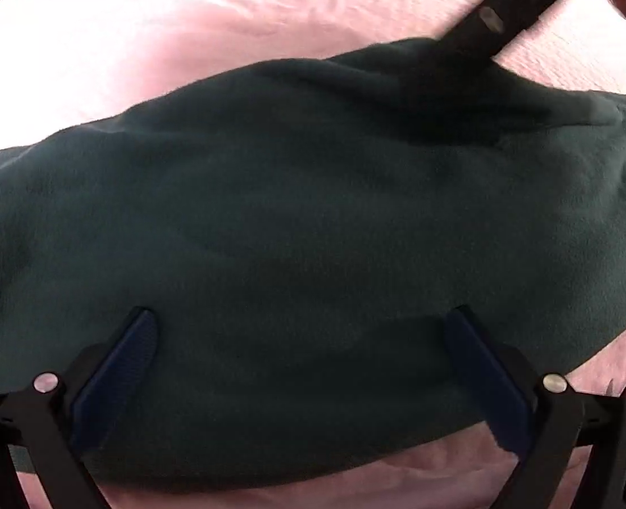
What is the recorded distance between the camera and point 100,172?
0.114 m

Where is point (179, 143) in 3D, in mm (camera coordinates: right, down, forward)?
(-52, -42, 122)

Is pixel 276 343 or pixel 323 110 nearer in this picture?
pixel 276 343

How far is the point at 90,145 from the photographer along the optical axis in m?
0.116

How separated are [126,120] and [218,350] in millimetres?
103

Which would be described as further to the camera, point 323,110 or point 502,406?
point 323,110

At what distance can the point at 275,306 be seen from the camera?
0.354 feet

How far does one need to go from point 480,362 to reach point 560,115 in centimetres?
15.4

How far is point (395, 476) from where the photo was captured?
0.321 feet

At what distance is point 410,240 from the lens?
0.118 m

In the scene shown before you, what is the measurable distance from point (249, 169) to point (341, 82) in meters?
0.055

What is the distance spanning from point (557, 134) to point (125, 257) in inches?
8.20

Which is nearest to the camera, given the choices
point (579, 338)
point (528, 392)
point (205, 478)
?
point (528, 392)

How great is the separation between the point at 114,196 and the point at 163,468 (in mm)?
97

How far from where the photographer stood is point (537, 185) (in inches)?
5.24

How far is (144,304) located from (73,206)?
0.049 meters

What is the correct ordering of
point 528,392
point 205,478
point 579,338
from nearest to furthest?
1. point 528,392
2. point 205,478
3. point 579,338

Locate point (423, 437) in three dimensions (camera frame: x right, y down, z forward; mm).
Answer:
(37, 62, 101)

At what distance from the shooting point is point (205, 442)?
92 millimetres

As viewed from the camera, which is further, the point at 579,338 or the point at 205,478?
the point at 579,338

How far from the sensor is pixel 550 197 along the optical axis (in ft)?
0.431

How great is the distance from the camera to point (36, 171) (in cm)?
10.8

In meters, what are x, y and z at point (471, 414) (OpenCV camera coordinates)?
(0.055, 0.057, 0.103)
